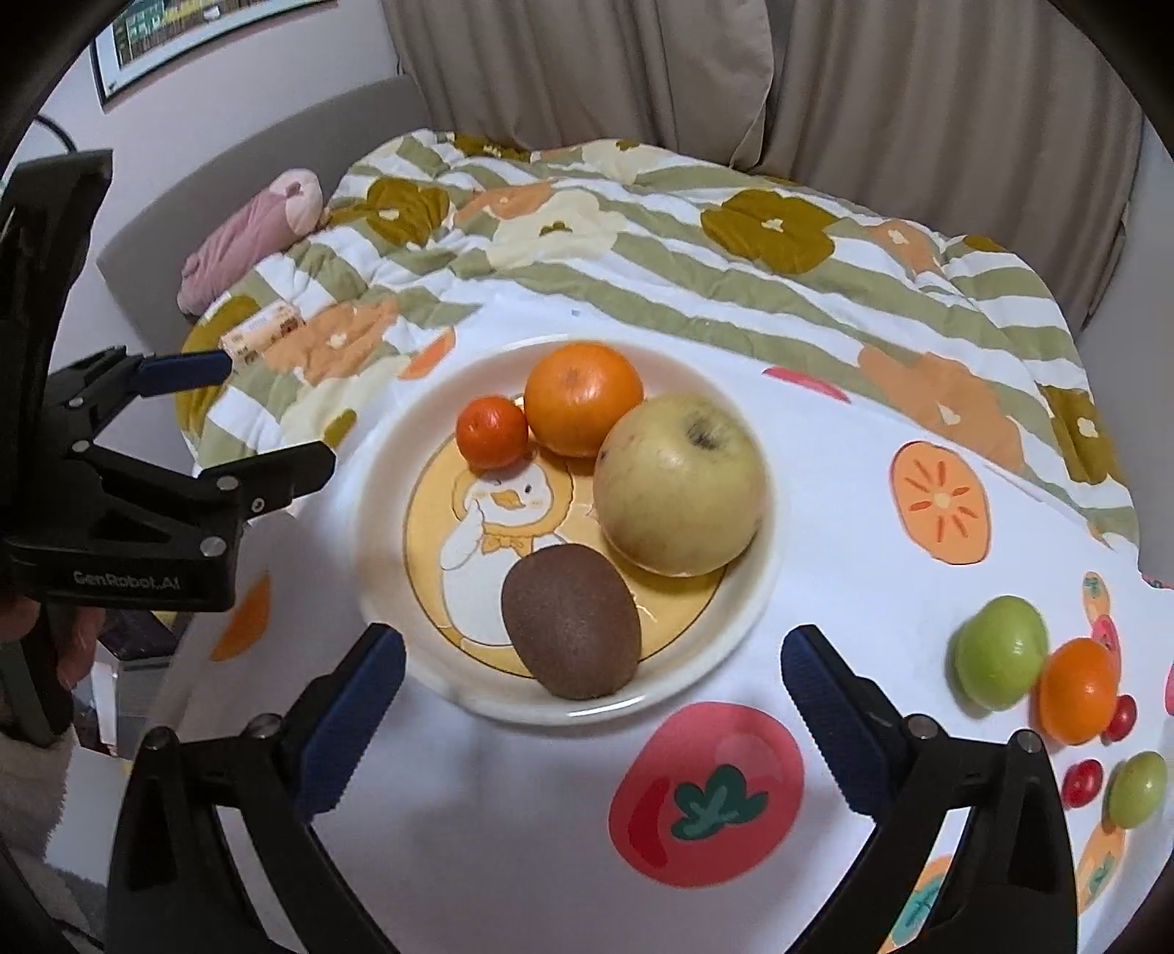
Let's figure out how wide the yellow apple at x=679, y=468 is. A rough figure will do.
7 cm.
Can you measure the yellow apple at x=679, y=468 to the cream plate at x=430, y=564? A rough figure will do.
13 cm.
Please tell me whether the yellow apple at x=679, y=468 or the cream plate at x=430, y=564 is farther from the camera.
The cream plate.
